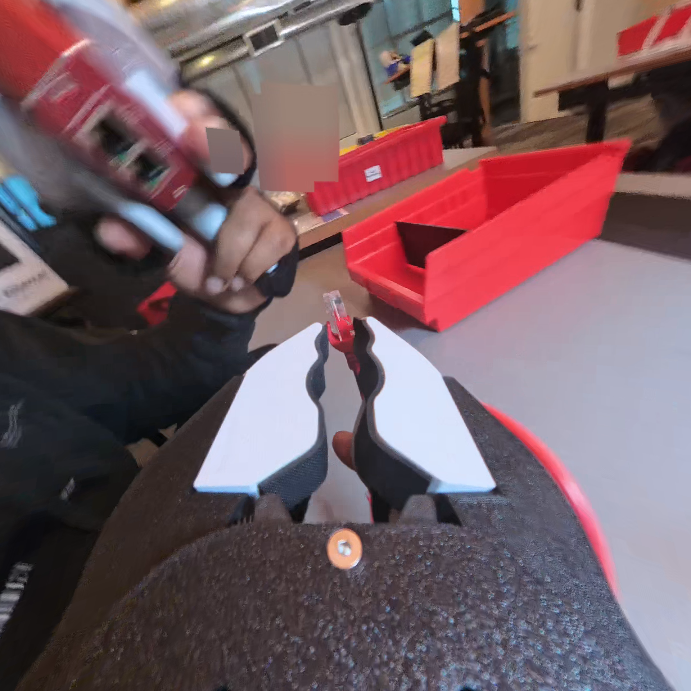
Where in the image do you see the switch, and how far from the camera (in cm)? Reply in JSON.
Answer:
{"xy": [104, 123], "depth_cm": 8.5}

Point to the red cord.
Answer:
[553, 460]

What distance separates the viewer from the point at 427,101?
3.243 meters

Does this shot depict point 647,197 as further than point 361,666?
Yes

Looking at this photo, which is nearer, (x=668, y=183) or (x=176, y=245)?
(x=176, y=245)

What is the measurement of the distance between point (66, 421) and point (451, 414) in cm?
34.4

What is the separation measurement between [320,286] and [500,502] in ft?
1.787

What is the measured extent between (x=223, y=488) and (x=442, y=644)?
0.154 feet

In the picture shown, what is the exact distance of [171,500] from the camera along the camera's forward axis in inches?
2.38

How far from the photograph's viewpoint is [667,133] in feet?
4.944

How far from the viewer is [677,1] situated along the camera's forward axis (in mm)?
1245

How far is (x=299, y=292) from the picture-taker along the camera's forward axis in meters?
0.592

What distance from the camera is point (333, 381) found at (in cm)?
34.4

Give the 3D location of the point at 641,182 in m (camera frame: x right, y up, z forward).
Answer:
(0.465, 0.256, 0.456)

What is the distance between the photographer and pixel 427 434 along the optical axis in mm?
75

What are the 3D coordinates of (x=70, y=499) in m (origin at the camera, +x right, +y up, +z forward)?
(-0.218, -0.122, 0.230)

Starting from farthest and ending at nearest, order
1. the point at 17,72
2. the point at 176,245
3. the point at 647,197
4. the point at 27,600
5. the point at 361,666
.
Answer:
the point at 647,197 > the point at 27,600 > the point at 176,245 > the point at 17,72 > the point at 361,666

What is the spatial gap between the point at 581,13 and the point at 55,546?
19.307 feet

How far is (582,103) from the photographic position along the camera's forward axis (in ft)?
5.177
